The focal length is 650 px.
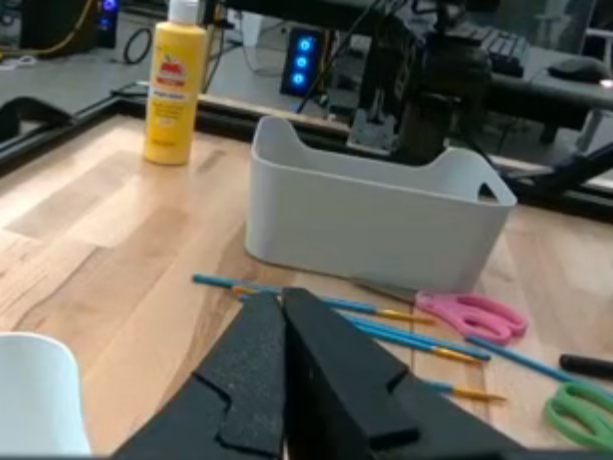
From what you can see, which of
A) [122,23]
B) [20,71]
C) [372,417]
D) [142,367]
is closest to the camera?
[372,417]

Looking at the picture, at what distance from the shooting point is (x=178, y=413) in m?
0.065

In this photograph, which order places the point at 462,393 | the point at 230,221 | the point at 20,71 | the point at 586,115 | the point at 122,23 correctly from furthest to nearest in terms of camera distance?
the point at 122,23 > the point at 20,71 > the point at 586,115 > the point at 230,221 > the point at 462,393

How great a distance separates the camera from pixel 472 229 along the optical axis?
48.9cm

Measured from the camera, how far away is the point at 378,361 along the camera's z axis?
80mm

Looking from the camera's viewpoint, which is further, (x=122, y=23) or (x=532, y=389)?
(x=122, y=23)

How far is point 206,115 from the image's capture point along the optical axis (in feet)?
2.560

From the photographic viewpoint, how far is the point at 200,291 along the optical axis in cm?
44.4

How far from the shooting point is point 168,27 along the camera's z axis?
1.957 feet

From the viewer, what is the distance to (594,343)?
49.7 cm

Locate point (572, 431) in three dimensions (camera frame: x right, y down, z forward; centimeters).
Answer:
(14.6, 11.2, 38.9)

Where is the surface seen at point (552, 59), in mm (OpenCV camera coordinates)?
(495, -351, 1390)

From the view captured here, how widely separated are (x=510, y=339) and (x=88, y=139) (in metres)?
0.456

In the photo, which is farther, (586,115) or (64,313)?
(586,115)

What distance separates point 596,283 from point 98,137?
19.81 inches

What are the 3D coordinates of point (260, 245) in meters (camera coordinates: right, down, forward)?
(-0.037, 0.011, 0.499)

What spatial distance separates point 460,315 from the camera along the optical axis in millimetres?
486

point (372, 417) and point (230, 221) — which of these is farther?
point (230, 221)

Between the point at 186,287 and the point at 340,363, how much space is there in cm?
37.4

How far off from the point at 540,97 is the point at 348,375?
1179mm

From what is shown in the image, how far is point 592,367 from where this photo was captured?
452 millimetres

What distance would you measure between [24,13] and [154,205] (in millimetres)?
4348

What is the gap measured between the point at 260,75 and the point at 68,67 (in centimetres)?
135.2
